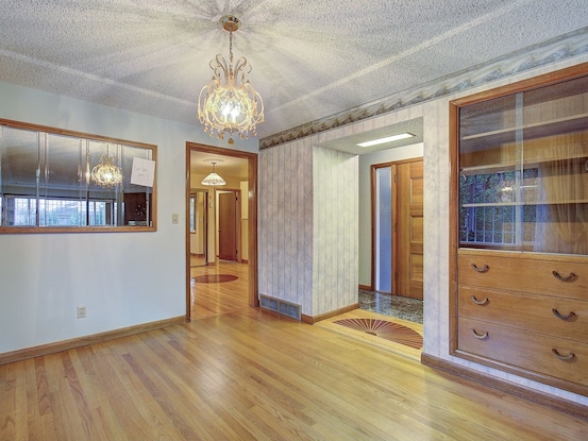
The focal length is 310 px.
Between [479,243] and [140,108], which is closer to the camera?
[479,243]

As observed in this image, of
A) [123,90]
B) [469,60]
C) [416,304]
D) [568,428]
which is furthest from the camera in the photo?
[416,304]

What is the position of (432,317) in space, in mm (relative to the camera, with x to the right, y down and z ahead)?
(1141, 801, 2551)

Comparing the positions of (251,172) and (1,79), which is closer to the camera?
(1,79)

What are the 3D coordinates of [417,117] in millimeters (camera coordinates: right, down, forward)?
(1062, -890, 2659)

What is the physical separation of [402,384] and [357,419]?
0.58 metres

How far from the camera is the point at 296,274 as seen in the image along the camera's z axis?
148 inches

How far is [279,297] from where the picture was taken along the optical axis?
3991 mm

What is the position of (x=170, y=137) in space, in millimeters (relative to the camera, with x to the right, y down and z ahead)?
(-1424, -955, 3492)

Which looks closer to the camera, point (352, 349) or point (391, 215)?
point (352, 349)

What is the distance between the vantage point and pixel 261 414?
1.86 m

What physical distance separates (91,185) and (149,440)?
2.40m

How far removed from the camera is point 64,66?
231 centimetres

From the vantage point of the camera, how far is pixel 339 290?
153 inches

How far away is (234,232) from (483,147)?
6970 millimetres

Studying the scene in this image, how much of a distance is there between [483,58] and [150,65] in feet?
8.06

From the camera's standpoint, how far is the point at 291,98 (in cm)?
297

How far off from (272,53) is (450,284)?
7.27ft

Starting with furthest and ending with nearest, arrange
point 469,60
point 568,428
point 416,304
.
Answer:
point 416,304 → point 469,60 → point 568,428

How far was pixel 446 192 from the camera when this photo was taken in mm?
2466

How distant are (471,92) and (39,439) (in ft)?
11.7

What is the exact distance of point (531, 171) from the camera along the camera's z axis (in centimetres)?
216

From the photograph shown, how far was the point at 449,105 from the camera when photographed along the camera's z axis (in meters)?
2.45
